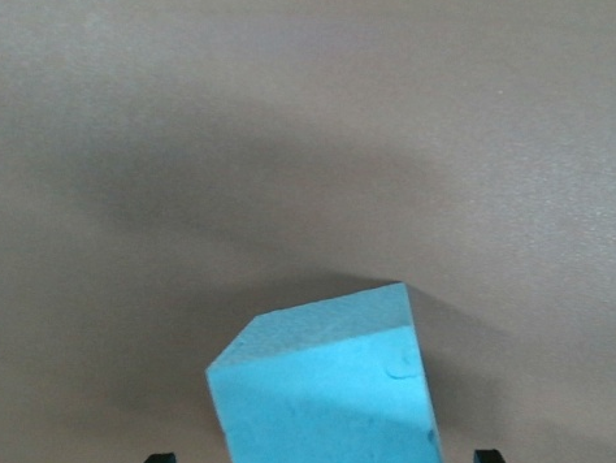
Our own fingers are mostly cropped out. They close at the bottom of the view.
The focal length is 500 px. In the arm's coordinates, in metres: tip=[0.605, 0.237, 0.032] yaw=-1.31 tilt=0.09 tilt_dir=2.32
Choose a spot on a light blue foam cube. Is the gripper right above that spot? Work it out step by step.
Light blue foam cube: at (333, 416)
Going straight down, the gripper lands at: (327, 458)
Gap right in the image ≈ 0.007 m
Gap up in the image ≈ 0.028 m
Image right, in the arm's axes = (cos(yaw), sin(yaw)) = (cos(-1.31), sin(-1.31)) = (0.258, -0.966)
Image up, in the arm's axes = (-sin(yaw), cos(yaw)) = (0.966, 0.258)
Move = gap right × image right + gap up × image up = 0.007 × (0.258, -0.966) + 0.028 × (0.966, 0.258) = (0.029, 0.000) m
Goal = tip + move = (0.605, 0.237) + (0.029, 0.000) = (0.634, 0.237) m
Distance to move = √(0.029² + 0.000²) = 0.029 m
Lined up (within 0.02 m)? 0.029 ≥ 0.02, so no
